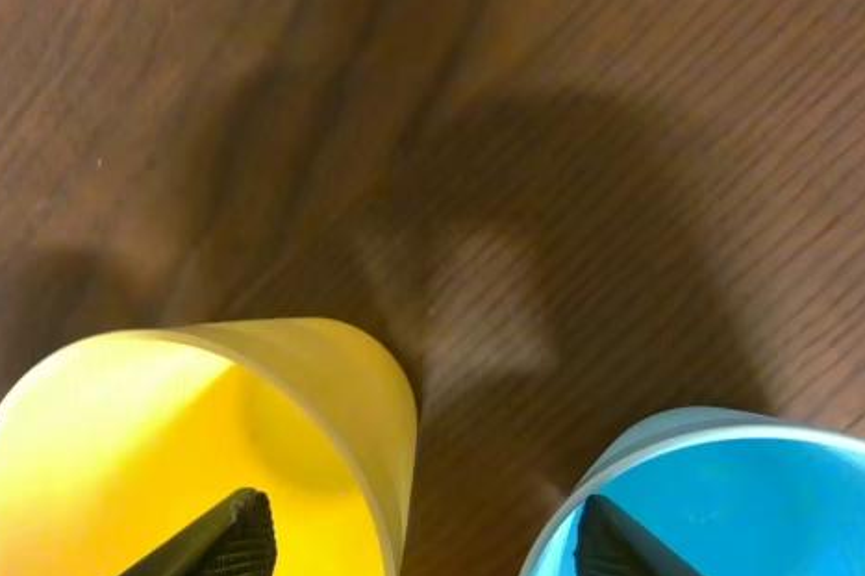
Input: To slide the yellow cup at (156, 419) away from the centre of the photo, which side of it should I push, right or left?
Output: right
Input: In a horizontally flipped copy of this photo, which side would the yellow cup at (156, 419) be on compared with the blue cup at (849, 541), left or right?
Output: right
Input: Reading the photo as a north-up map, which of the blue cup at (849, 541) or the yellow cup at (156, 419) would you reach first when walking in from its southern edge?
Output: the blue cup
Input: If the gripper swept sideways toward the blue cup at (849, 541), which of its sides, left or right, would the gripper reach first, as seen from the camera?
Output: left
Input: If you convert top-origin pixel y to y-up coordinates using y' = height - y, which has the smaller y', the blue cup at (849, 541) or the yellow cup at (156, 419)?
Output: the blue cup
